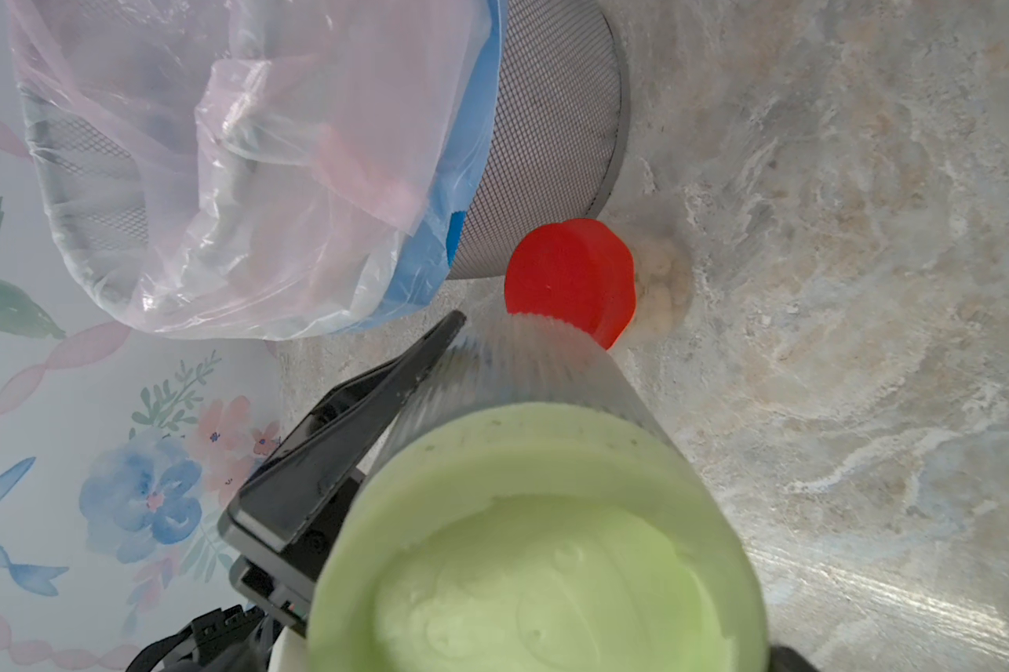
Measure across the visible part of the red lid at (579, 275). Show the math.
Physical span ≈ 7.0 cm
Edges: (514, 251), (635, 297)
Span in the image = √((635 - 514)² + (297 - 251)²) = 129 px
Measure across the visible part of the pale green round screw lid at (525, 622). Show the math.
Physical span ≈ 7.2 cm
Edges: (309, 622), (764, 622)
Span in the image = 764 - 309 = 455 px
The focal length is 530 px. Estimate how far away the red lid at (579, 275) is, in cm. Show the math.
Depth = focal length · physical span / span in the image = 530 · 7.0 / 129 = 28.8 cm
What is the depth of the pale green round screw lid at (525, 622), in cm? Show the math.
Depth = focal length · physical span / span in the image = 530 · 7.2 / 455 = 8.4 cm
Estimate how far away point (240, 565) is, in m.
0.158
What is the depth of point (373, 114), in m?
0.190
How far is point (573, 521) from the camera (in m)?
0.085
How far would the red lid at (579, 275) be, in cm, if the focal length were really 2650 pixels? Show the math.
Depth = focal length · physical span / span in the image = 2650 · 7.0 / 129 = 143.8 cm
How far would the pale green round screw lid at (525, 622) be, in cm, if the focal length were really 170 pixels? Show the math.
Depth = focal length · physical span / span in the image = 170 · 7.2 / 455 = 2.7 cm
